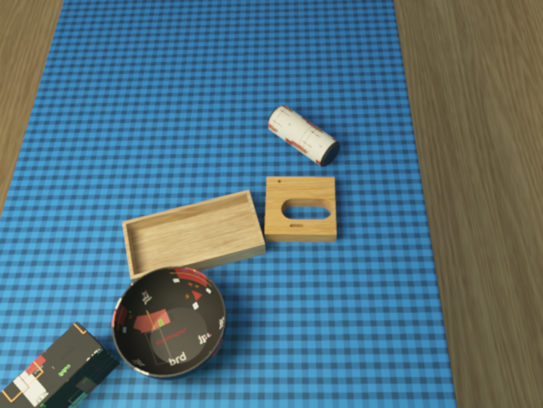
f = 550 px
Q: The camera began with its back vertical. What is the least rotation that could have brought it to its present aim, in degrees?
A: 60
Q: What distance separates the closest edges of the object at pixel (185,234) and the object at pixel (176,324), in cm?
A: 2.0
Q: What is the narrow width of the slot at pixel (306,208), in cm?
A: 4.0
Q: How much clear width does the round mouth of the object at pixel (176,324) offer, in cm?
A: 15.6
